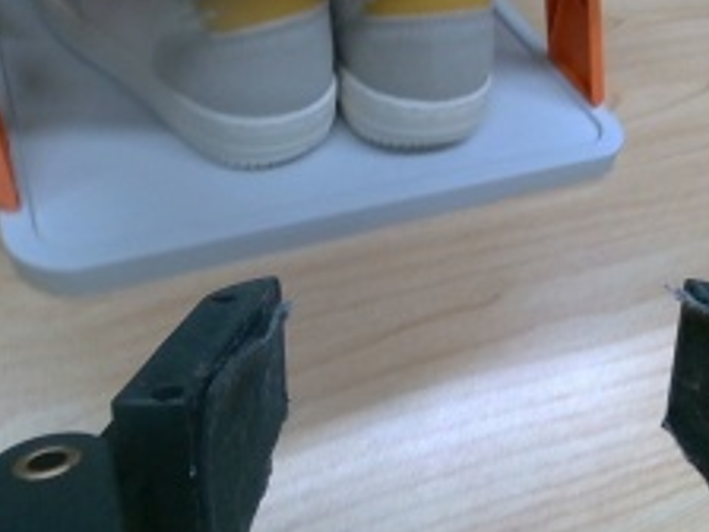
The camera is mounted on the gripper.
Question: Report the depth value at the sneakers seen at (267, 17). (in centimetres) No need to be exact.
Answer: 22cm

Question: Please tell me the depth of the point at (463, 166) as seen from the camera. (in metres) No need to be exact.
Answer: 0.27m

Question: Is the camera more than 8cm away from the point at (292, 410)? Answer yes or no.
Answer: Yes

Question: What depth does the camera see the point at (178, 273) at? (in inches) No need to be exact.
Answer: 9in

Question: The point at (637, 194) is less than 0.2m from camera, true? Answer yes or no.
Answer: No

